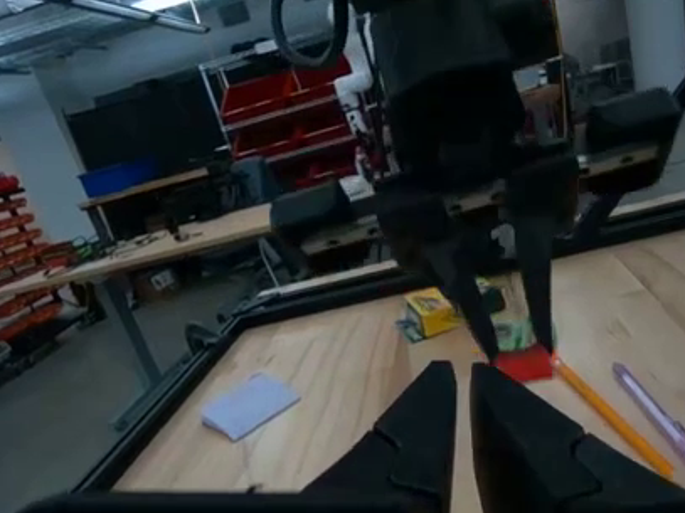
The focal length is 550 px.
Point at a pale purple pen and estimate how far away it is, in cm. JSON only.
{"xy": [670, 428], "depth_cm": 36.6}
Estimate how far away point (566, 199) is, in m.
0.238
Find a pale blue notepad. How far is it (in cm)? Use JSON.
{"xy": [243, 409], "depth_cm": 57.2}
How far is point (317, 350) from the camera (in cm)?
67.0
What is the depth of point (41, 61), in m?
5.071
